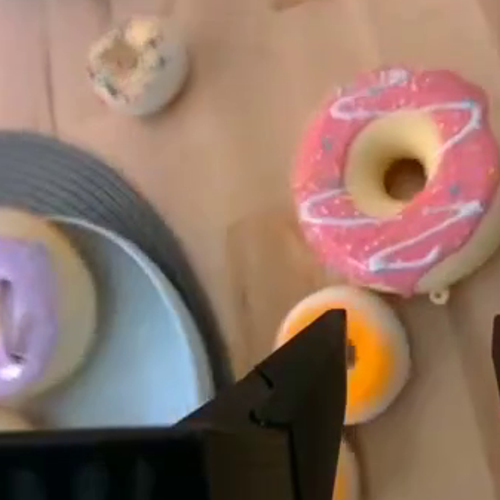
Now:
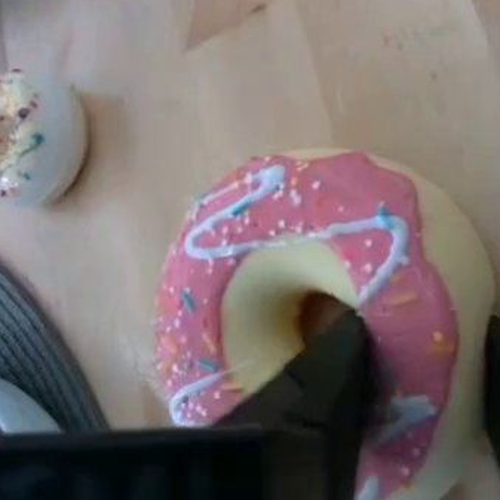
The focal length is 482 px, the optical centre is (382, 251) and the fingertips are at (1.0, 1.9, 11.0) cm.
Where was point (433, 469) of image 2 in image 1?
[472, 248]
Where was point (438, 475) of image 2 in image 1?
[472, 254]
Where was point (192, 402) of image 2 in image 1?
[318, 205]
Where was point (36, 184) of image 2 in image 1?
[151, 95]
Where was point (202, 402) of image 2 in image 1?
[325, 205]
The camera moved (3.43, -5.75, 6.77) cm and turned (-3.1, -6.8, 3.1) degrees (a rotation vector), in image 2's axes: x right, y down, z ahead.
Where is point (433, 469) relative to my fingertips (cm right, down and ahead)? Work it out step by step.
In image 1: (472, 248)
Lens distortion: small
With the camera's turn undone = (472, 248) rotated by (3.1, 6.8, -3.1) degrees = (532, 215)
Parallax in y = 215 - 469 = -254 px
Pixels from centre = 215 - 251 = -36 px
Depth = (focal length × move down - pixels from centre × move ahead) / parallax = (482 × (-5.75) - (-36) × 6.77) / (-254) = (-2771.5 - (-243.72)) / (-254) = -2527.78 / (-254) = 10.0 cm
Right of the camera = (x - centre x) × depth / focal length = (433 - 382) × 10.0 / 482 = 1.1 cm
Down from the camera = (y - centre y) × depth / focal length = (469 - 251) × 10.0 / 482 = 4.5 cm
From the fingertips = (right, down, depth) - fingertips = (1.1, 4.5, 10.0) - (1.0, 1.9, 11.0) = (0.1, 2.6, -1.0) cm
Between the fingers? no
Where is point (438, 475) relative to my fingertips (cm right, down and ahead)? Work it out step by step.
In image 1: (472, 254)
Lens distortion: small
With the camera's turn undone = (472, 254) rotated by (3.1, 6.8, -3.1) degrees = (532, 221)
Parallax in y = 221 - 475 = -254 px
Pixels from centre = 221 - 251 = -30 px
Depth = (focal length × move down - pixels from centre × move ahead) / parallax = (482 × (-5.75) - (-30) × 6.77) / (-254) = (-2771.5 - (-203.1)) / (-254) = -2568.4 / (-254) = 10.1 cm
Right of the camera = (x - centre x) × depth / focal length = (438 - 382) × 10.1 / 482 = 1.2 cm
Down from the camera = (y - centre y) × depth / focal length = (475 - 251) × 10.1 / 482 = 4.7 cm
From the fingertips = (right, down, depth) - fingertips = (1.2, 4.7, 10.1) - (1.0, 1.9, 11.0) = (0.2, 2.8, -0.9) cm
Between the fingers? no
